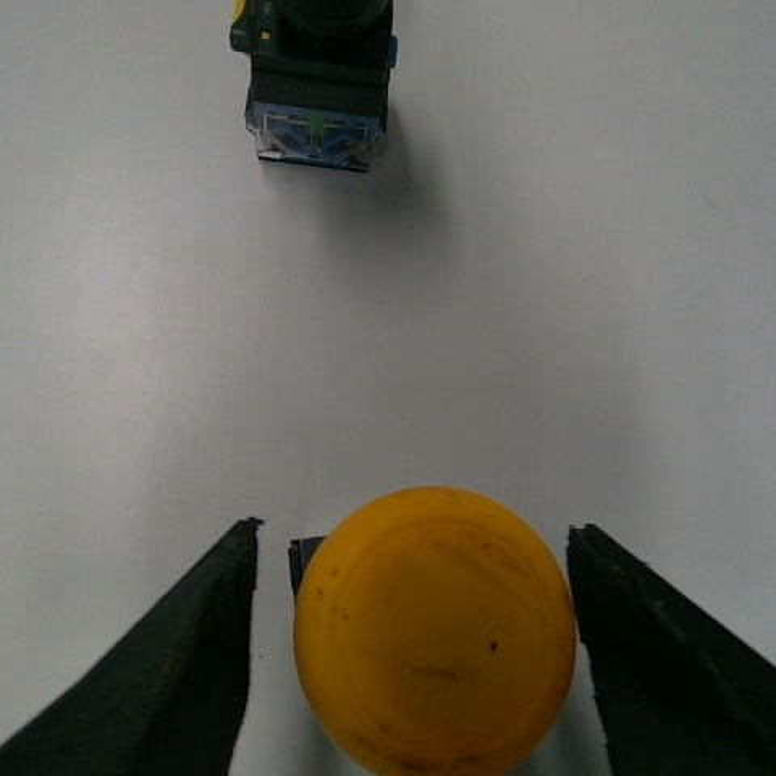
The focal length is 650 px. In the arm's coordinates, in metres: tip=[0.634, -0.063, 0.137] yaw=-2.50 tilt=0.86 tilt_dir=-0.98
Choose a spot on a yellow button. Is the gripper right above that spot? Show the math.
Yellow button: at (434, 632)
Where the gripper would land: (400, 540)
Error right in the picture ≈ 0.002 m
Error up in the picture ≈ -0.013 m
Picture right, in the arm's axes = (cos(yaw), sin(yaw)) = (cos(-2.50), sin(-2.50)) = (-0.801, -0.598)
Picture up, in the arm's axes = (-sin(yaw), cos(yaw)) = (0.598, -0.801)
Move = error right × picture right + error up × picture up = 0.002 × (-0.801, -0.598) + (-0.013) × (0.598, -0.801) = (-0.009, 0.009) m
Target = tip + move = (0.634, -0.063) + (-0.009, 0.009) = (0.625, -0.054) m
Length of the move = √((-0.009)² + 0.009²) = 0.013 m
Lined up (within 0.02 m)? 0.013 < 0.02, so yes
